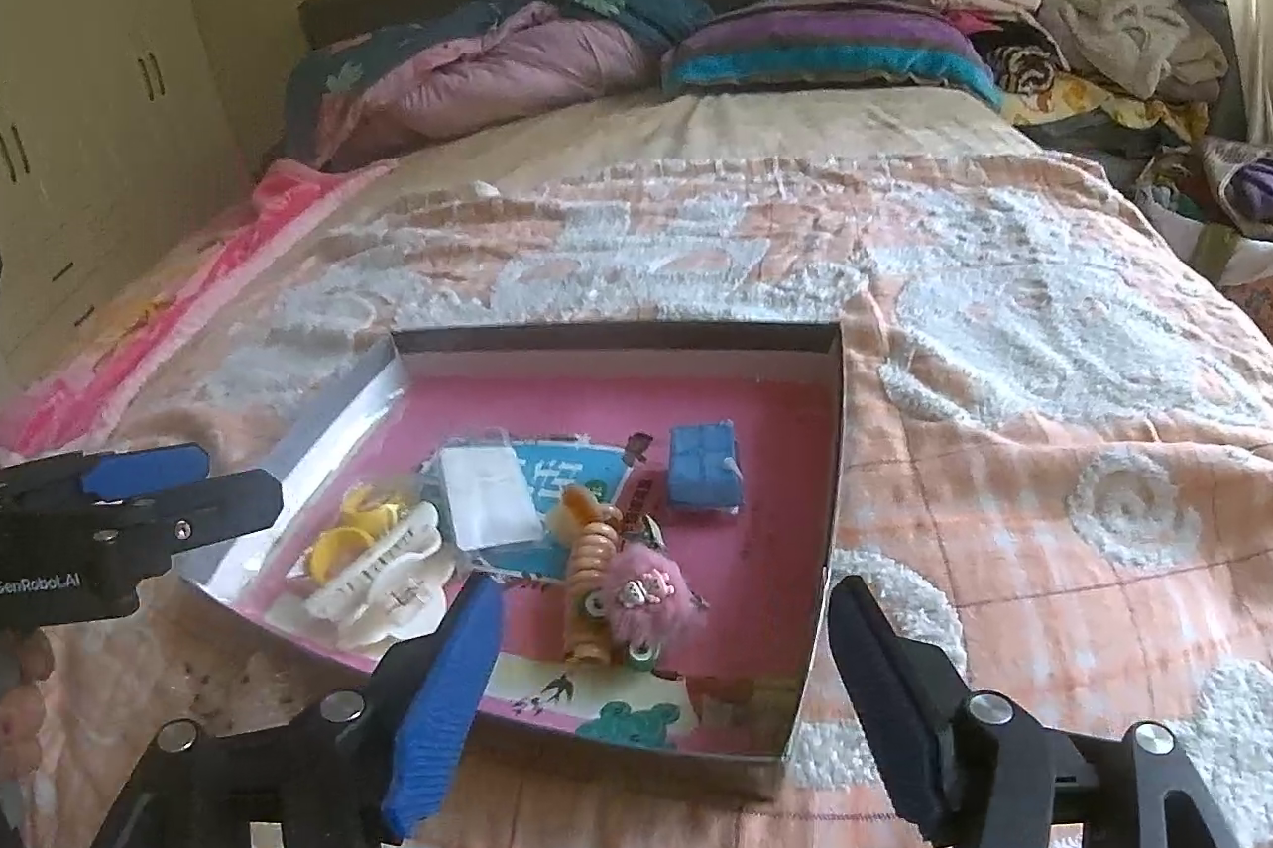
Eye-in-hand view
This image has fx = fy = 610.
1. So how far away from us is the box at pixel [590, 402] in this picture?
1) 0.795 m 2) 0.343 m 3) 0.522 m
2)
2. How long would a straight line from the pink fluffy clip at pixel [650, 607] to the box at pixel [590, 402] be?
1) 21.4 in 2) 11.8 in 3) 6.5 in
3)
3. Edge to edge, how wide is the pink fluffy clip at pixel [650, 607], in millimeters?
30 mm
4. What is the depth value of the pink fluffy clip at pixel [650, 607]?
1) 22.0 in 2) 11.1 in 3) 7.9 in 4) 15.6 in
3)
